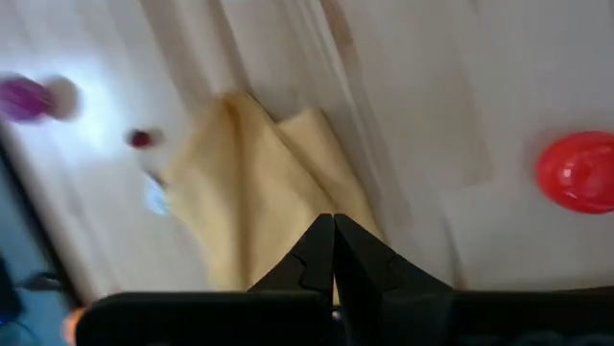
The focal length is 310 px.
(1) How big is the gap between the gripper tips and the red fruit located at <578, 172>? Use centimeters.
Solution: 18.8 centimeters, roughly.
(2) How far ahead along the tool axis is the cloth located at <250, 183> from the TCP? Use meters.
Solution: Looks like 0.167 meters.
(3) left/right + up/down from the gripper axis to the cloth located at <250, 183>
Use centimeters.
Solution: You'd move 6.4 centimeters to the left and 4.7 centimeters down.
